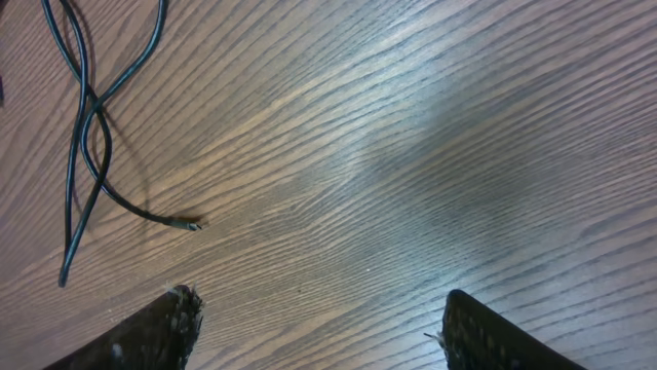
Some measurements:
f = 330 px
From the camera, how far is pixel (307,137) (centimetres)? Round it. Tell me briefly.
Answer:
Pixel (307,137) is at a depth of 24 cm.
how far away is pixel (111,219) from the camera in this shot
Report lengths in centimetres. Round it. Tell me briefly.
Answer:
Judging by eye, pixel (111,219) is 32 cm from the camera.
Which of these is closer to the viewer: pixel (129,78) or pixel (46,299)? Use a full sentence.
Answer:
Between pixel (129,78) and pixel (46,299), the lens is nearest to pixel (129,78).
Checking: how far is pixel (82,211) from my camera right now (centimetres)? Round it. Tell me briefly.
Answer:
The depth of pixel (82,211) is 32 cm.
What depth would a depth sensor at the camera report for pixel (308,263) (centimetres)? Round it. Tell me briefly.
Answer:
In camera coordinates, pixel (308,263) has a depth of 27 cm.
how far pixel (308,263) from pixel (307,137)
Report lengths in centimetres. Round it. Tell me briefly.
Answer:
The distance from pixel (308,263) to pixel (307,137) is 10 cm.
